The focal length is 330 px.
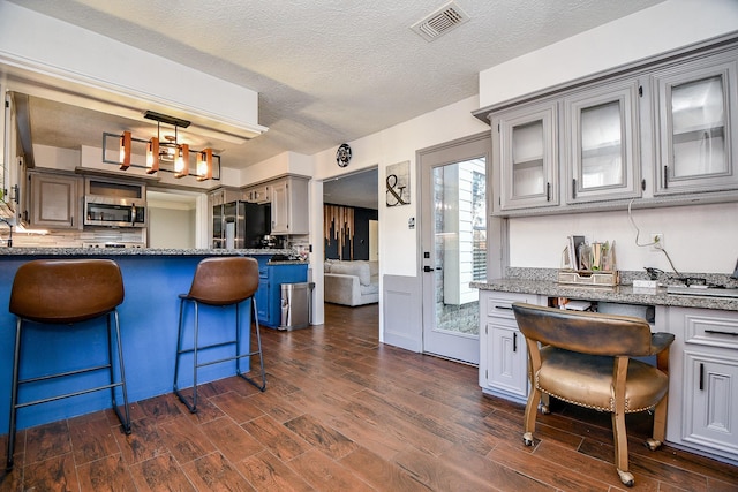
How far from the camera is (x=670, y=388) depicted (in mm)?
1771

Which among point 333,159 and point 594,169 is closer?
point 594,169

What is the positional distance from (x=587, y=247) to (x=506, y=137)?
101 cm

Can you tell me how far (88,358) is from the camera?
2207 millimetres

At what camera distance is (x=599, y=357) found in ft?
5.95

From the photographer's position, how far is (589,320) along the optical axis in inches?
58.3

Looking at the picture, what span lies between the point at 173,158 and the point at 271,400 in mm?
2721

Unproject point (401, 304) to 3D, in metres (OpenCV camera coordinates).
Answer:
(0.37, 0.66, 3.76)

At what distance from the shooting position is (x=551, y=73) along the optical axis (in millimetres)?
2404

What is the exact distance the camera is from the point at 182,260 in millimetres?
2609

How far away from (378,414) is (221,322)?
5.05ft

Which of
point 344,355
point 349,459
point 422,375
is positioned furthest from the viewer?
point 344,355

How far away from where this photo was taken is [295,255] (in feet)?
16.7

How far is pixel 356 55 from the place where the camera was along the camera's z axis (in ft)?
8.38

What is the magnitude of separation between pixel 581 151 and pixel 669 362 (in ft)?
4.53

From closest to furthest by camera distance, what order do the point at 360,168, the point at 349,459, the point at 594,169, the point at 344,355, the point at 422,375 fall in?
the point at 349,459
the point at 594,169
the point at 422,375
the point at 344,355
the point at 360,168

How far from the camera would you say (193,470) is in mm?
1649

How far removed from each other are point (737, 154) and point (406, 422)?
2.38m

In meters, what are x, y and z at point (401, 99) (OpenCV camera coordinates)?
(0.32, -1.44, 3.28)

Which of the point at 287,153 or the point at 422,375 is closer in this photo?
the point at 422,375

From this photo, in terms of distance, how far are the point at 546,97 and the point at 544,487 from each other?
2419mm

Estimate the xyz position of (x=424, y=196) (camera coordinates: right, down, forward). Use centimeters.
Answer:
(60, -53, 358)

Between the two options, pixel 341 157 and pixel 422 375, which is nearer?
pixel 422 375
